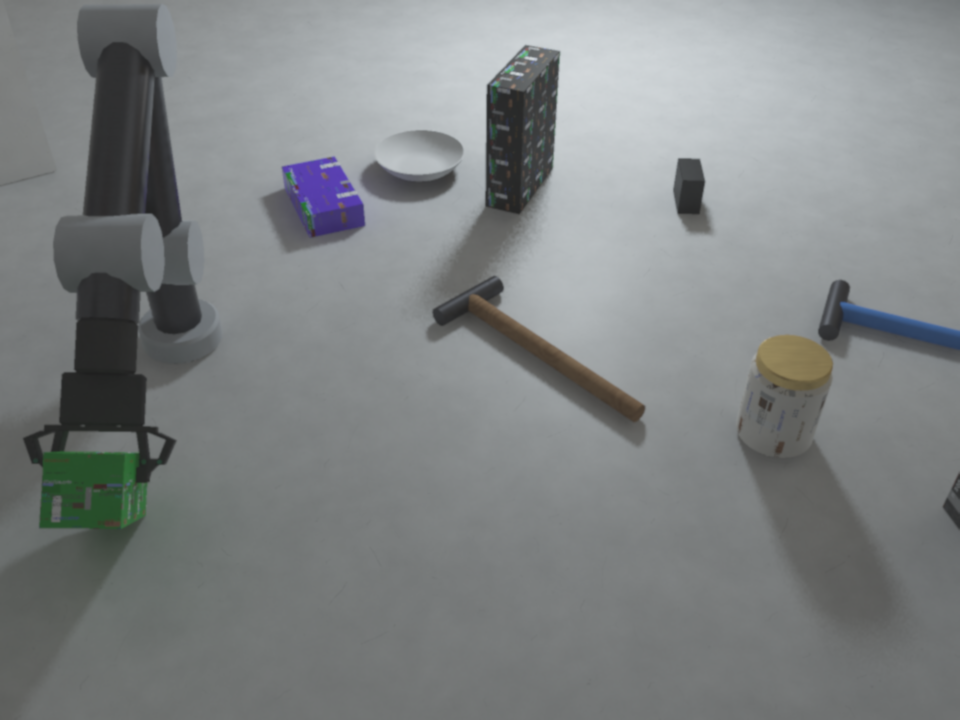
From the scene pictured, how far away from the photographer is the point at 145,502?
3.457ft

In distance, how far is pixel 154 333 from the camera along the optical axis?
1.243 meters

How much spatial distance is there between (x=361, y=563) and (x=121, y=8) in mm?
659

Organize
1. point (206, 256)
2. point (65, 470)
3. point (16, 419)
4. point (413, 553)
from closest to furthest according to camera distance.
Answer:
point (65, 470) < point (413, 553) < point (16, 419) < point (206, 256)

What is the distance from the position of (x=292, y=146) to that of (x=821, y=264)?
90.1 cm

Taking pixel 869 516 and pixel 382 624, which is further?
pixel 869 516

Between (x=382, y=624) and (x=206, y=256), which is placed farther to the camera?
(x=206, y=256)

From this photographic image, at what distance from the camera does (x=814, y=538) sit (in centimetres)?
104.2

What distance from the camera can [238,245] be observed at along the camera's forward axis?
1.456 meters

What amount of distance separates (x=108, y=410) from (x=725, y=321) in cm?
80.0

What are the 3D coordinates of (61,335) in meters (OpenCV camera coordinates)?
(-0.560, -0.033, 1.293)

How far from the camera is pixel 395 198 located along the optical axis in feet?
5.114

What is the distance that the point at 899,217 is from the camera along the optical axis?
5.001ft

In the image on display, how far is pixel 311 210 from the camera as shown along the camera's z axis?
145.5 centimetres

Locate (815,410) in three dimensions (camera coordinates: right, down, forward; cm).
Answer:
(37.6, 5.7, 108.2)

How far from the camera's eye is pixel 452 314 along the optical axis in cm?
130.4

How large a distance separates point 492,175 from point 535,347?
37.1cm
